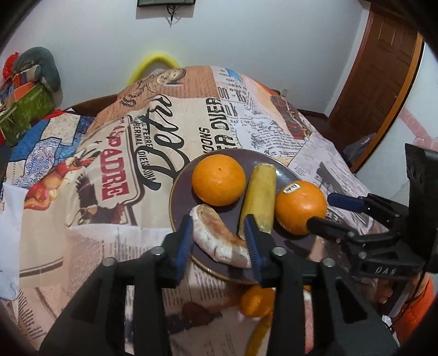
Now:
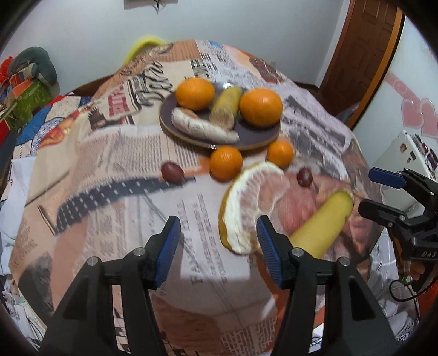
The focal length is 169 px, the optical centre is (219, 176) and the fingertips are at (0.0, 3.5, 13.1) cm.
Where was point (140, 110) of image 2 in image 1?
[143, 195]
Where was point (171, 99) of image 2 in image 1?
[185, 182]
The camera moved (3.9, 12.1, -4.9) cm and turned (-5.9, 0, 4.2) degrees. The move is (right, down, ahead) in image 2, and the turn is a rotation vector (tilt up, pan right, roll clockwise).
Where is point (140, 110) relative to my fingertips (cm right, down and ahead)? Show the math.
In image 1: (143, 195)
Lens distortion: too large to triangulate
Estimated depth: about 24.3 cm
Right of the camera: about -13.1 cm
Down from the camera: about -11.0 cm
Offset = (right, down, depth) - fingertips = (-13.1, -11.0, 24.3) - (0.0, 3.5, 13.1) = (-13.1, -14.5, 11.2) cm
Between the fingers? no
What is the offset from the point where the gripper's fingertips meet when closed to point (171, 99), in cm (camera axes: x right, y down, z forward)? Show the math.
In image 1: (185, 182)
Lens distortion: too large to triangulate
Estimated depth: about 25.8 cm
Right of the camera: about -8.2 cm
Down from the camera: about -13.1 cm
Offset = (right, down, depth) - fingertips = (-8.2, -13.1, 25.8) - (0.0, 3.5, 13.1) = (-8.2, -16.6, 12.7) cm
Between the fingers? no
